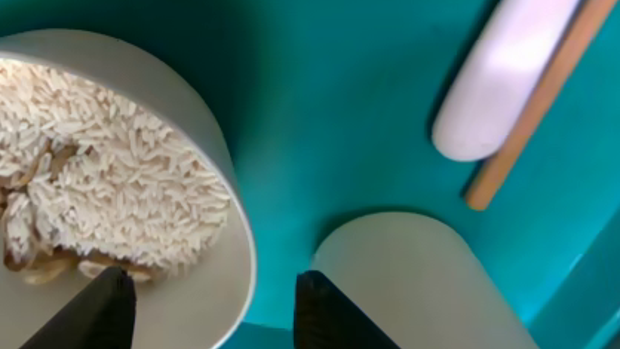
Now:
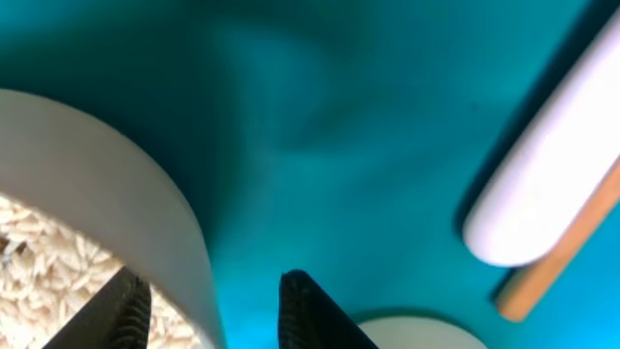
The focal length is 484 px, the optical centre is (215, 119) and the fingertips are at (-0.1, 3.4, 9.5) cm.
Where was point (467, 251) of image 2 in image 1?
[437, 152]
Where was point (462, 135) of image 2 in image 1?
[427, 54]
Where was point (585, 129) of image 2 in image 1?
[518, 43]
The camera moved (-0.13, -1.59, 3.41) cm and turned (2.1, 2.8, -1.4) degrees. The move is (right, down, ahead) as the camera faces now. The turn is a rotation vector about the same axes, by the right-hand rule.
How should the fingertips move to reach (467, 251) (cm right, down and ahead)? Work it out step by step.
Match in image 1: (437, 152)
Lens distortion: small
Corrected for the turn = (437, 152) rotated by (-2.1, -2.8, 1.4) degrees = (409, 174)
Disparity in y = 174 - 251 = -77 px
Pixels from centre = 174 - 119 = 55 px
Depth = (focal length * move down - pixels from centre * move ahead) / disparity = (484 * (-1.59) - 55 * 3.41) / (-77) = (-769.56 - 187.55) / (-77) = -957.11 / (-77) = 12.4 cm
Right of the camera = (x - centre x) * depth / focal length = (467 - 215) * 12.4 / 484 = 6.5 cm
Down from the camera = (y - centre y) * depth / focal length = (251 - 119) * 12.4 / 484 = 3.4 cm
From the fingertips = (right, down, depth) - fingertips = (6.5, 3.4, 12.4) - (-0.1, 3.4, 9.5) = (6.6, 0.0, 2.9) cm
If I closed now, would that point be between the fingertips? no
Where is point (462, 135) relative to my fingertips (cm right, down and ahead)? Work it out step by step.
Match in image 1: (427, 54)
Lens distortion: small
Corrected for the turn = (427, 54) rotated by (-2.1, -2.8, 1.4) degrees = (400, 78)
Disparity in x = 400 - 462 = -62 px
Pixels from centre = 400 - 215 = 185 px
Depth = (focal length * move right - pixels from centre * move ahead) / disparity = (484 * (-0.13) - 185 * 3.41) / (-62) = (-62.92 - 630.85) / (-62) = -693.77 / (-62) = 11.2 cm
Right of the camera = (x - centre x) * depth / focal length = (462 - 215) * 11.2 / 484 = 5.7 cm
Down from the camera = (y - centre y) * depth / focal length = (135 - 119) * 11.2 / 484 = 0.4 cm
From the fingertips = (right, down, depth) - fingertips = (5.7, 0.4, 11.2) - (-0.1, 3.4, 9.5) = (5.8, -3.0, 1.7) cm
If I closed now, would that point be between the fingertips? no
